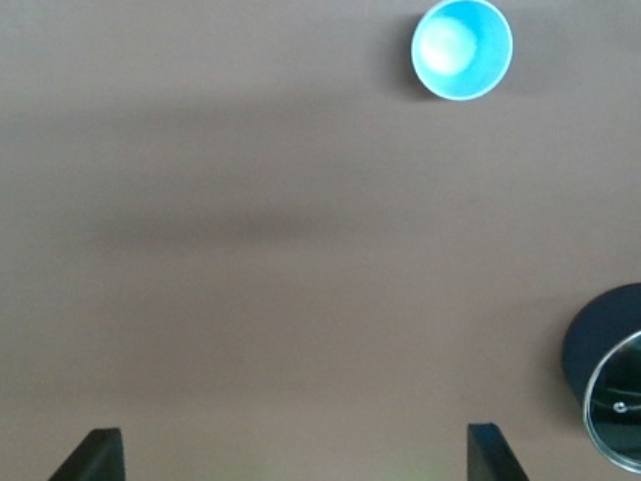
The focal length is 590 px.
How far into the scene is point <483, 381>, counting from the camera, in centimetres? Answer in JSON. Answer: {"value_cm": 63.9}
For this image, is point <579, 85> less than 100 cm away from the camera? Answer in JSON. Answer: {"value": true}
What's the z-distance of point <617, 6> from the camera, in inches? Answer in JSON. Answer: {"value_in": 19.5}
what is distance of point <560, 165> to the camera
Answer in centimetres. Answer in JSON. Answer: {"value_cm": 54.9}
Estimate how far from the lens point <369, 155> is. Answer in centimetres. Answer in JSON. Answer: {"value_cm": 55.9}
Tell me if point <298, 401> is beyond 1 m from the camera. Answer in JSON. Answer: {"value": false}
